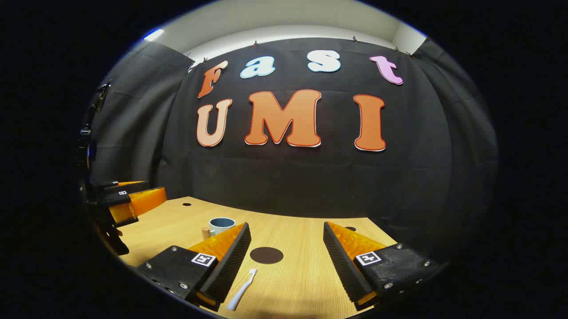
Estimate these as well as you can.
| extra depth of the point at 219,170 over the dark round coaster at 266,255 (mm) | 423 |
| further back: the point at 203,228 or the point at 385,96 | point at 385,96 |
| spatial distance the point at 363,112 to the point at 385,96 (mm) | 189 |
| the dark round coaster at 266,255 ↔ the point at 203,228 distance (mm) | 180 |
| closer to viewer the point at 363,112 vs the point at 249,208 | point at 363,112 |
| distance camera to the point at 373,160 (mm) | 528 |
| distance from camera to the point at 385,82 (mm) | 472 |
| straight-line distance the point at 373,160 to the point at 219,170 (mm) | 768 |
